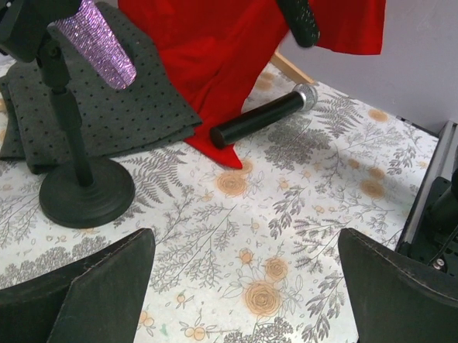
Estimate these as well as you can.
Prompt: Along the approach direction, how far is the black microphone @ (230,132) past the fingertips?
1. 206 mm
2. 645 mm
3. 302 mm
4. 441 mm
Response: 3

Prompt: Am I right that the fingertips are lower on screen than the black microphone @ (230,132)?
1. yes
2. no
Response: 1

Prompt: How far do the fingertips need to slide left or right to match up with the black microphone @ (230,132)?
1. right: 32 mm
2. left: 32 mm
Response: 2

